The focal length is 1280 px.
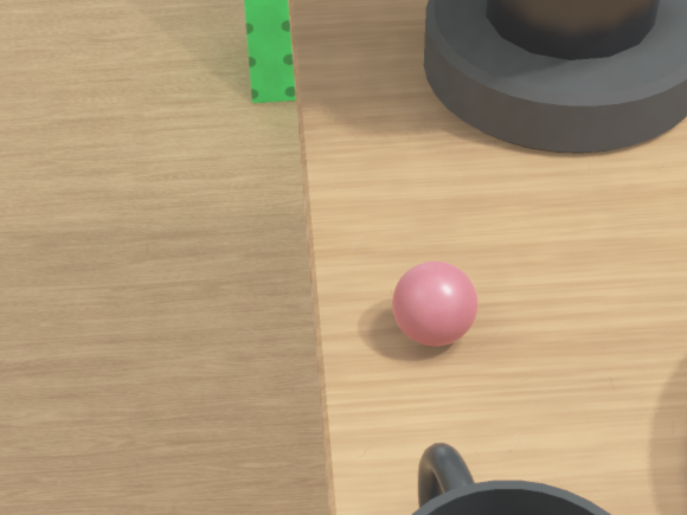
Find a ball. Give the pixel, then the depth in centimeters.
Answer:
(435, 303), 49.5 centimeters

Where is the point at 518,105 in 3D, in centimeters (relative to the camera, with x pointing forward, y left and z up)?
(58.5, -7.9, 6.9)

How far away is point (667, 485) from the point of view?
1.545 ft

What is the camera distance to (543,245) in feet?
1.83

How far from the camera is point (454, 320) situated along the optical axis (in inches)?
19.60

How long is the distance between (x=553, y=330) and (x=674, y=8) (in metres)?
0.19

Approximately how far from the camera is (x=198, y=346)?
4.796 feet

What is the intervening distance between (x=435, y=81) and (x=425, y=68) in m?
0.02

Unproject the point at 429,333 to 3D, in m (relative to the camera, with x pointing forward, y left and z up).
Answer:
(0.500, -0.033, -0.030)

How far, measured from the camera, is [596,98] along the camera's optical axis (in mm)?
577

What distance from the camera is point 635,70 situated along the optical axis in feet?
1.93

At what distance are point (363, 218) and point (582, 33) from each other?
0.13 m

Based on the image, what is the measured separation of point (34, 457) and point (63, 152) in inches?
19.87

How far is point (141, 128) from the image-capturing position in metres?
1.74

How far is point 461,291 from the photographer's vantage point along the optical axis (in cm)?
49.9
